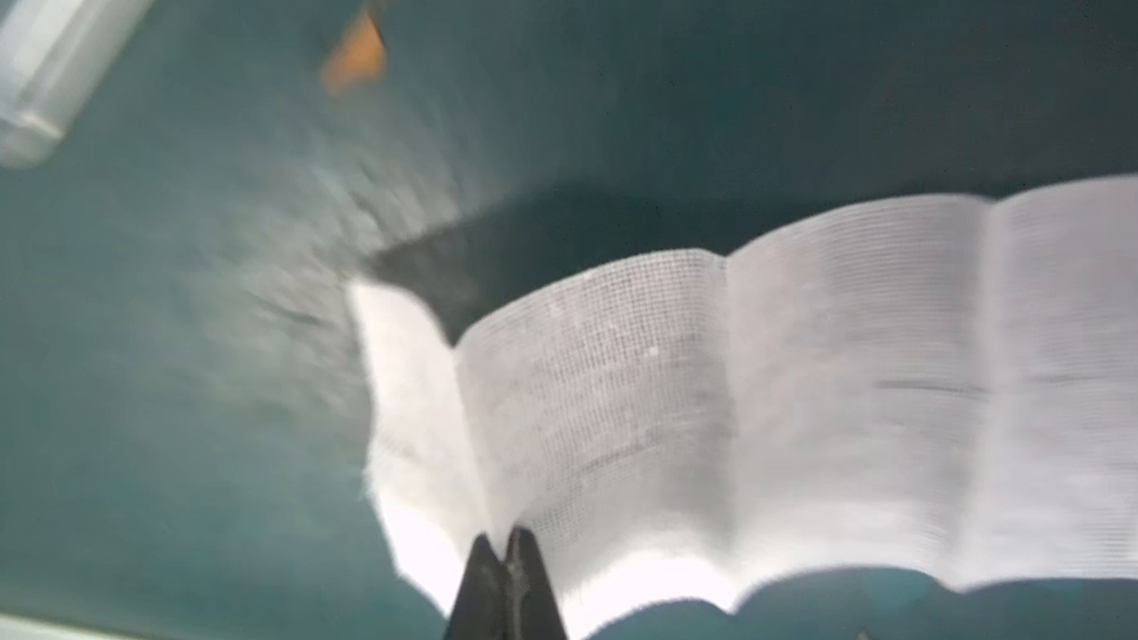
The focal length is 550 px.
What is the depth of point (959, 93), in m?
0.090
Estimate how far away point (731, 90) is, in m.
0.095
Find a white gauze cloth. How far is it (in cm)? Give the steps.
Location: (957, 389)
Edge pixels: (806, 220), (841, 566)
Apparent size = √((841 - 806)² + (566 - 220)²) = 348 px
Real size ≈ 7.0 cm
Distance = focal length × real size / apparent size = 550 × 7.0 / 348 = 11.1 cm
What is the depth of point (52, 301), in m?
0.130
